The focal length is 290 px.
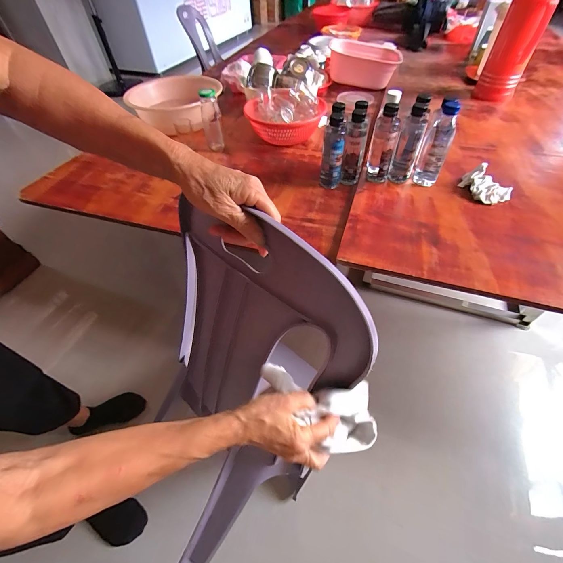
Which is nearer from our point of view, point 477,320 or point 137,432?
point 137,432

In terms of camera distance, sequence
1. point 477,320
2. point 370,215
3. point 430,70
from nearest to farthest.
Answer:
point 370,215 → point 477,320 → point 430,70

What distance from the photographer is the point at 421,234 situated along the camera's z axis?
63.1 cm

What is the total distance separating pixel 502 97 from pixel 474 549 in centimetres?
145.2

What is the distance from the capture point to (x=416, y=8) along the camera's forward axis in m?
1.858

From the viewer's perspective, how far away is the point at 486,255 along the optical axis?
0.591 metres

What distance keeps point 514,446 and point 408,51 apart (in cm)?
196.6

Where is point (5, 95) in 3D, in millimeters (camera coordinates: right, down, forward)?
(-258, -174, 271)

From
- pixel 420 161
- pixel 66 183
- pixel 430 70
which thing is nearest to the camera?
pixel 420 161

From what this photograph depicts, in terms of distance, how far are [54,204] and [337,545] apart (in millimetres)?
1169

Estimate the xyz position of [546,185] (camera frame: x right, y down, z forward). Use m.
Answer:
(0.681, -0.247, 0.744)

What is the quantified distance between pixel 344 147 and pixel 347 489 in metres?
0.931

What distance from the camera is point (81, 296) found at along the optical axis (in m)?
1.502

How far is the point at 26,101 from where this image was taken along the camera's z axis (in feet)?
0.891

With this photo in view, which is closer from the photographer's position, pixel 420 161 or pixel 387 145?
pixel 387 145

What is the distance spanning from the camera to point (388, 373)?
3.238 ft

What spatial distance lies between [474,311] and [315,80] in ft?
3.505

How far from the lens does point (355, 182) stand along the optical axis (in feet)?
2.655

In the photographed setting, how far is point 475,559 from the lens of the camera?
0.672m

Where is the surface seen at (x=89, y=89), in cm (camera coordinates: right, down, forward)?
(-18.8, -18.8, 28.4)

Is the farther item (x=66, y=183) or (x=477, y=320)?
(x=477, y=320)

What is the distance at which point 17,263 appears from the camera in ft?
4.264

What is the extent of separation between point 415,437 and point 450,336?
1.233 ft
